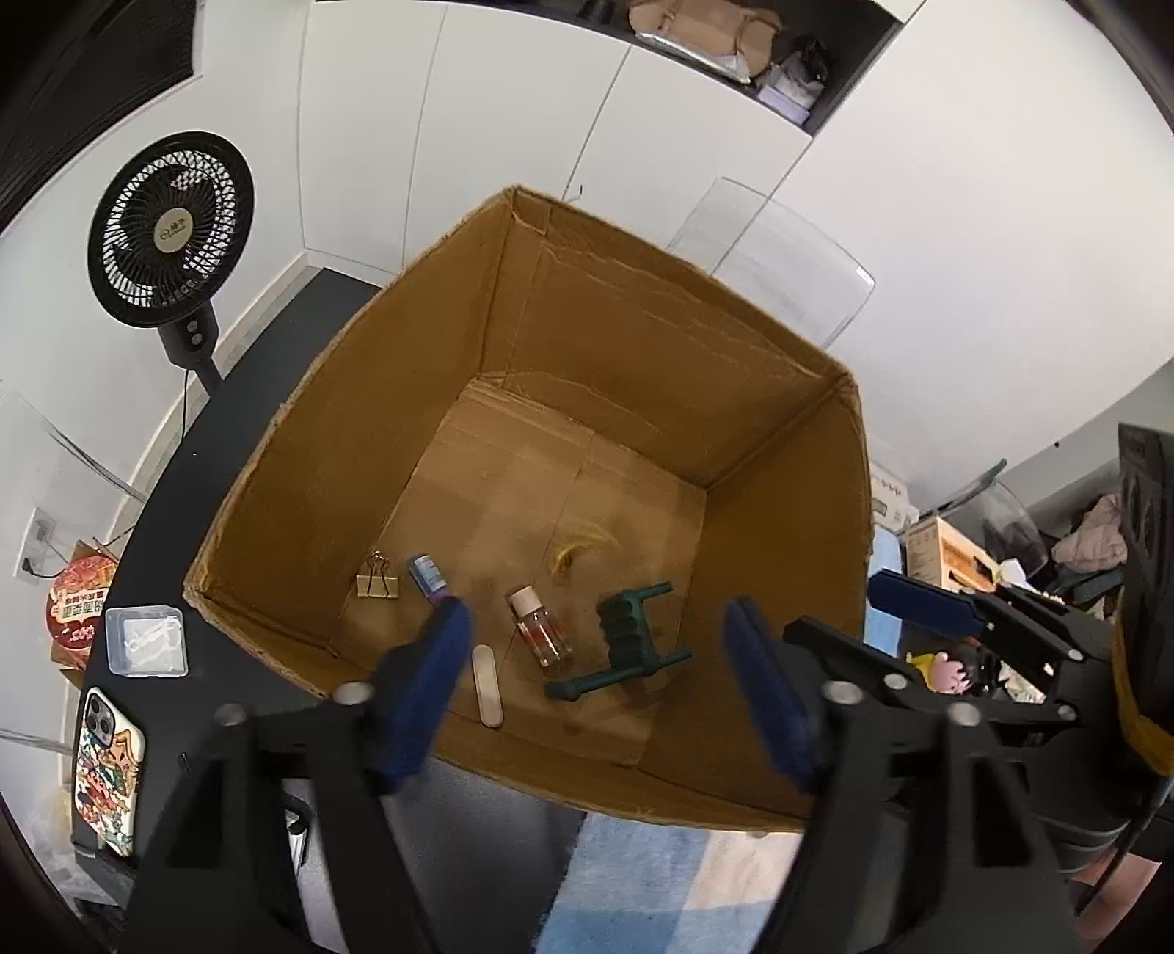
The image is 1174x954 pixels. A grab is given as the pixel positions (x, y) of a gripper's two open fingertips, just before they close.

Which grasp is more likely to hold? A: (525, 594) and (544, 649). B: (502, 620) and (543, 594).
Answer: B

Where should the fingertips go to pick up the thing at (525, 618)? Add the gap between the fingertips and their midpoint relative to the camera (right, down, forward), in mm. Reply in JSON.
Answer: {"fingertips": [[500, 654], [565, 591]], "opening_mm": 73, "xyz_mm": [-49, 107, 336]}

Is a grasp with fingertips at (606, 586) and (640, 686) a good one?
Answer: Yes

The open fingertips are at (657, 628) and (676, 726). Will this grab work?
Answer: No

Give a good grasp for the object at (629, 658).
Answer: [[591, 587], [624, 695]]

